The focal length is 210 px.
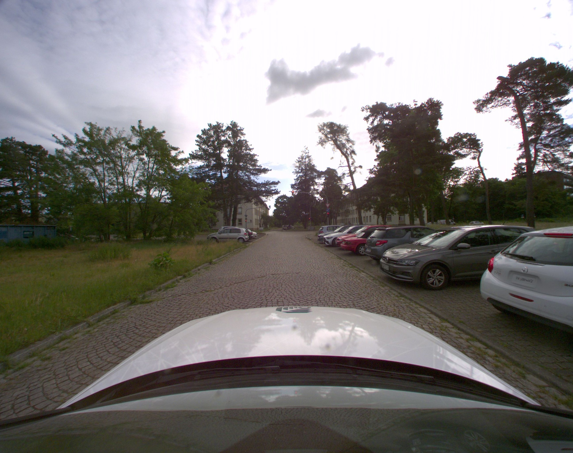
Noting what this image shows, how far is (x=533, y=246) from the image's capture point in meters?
3.34

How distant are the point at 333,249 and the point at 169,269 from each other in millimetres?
9033

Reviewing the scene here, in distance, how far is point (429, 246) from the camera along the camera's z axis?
17.6 feet

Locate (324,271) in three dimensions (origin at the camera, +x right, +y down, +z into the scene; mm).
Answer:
(1129, 1515, 7046)

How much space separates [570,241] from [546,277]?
517mm

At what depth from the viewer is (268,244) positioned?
683 inches

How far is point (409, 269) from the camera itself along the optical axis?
16.9ft

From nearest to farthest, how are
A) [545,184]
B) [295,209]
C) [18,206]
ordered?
[18,206] → [545,184] → [295,209]

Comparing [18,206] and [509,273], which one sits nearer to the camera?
[509,273]

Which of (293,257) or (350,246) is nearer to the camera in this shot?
(293,257)

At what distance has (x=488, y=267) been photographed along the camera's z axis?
11.8 ft

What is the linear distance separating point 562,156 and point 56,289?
6834cm

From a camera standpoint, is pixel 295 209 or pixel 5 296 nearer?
pixel 5 296

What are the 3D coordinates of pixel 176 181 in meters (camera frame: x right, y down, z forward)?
(-10.11, -3.83, 19.02)

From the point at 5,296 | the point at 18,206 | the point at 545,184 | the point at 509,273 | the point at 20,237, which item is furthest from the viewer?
the point at 545,184

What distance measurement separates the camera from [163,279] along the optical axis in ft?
20.5

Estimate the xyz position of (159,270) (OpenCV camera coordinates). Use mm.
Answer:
(-4118, 1420, 6757)

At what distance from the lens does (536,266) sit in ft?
9.30

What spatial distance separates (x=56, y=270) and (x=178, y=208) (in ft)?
30.8

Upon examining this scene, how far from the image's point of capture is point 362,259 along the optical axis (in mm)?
9544

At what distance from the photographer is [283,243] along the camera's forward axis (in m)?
18.2

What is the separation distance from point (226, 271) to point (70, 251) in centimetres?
1253

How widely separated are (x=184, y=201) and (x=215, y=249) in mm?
7394
